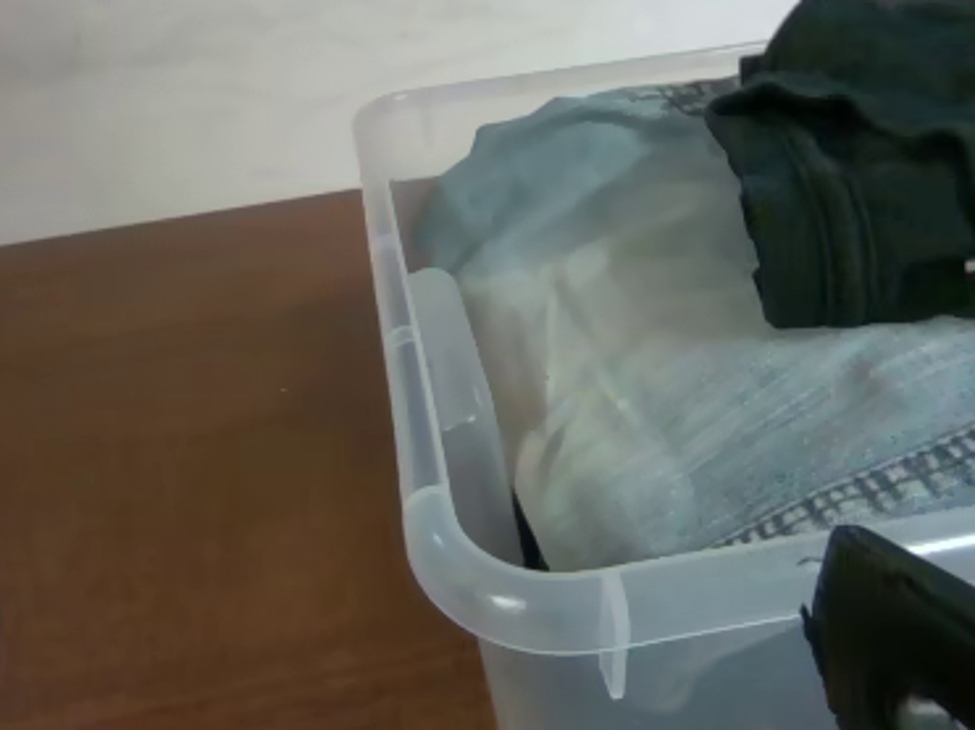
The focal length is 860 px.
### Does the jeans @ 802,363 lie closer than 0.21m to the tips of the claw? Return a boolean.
true

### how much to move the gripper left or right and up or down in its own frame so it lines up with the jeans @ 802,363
right by 0.095m; down by 0.038m

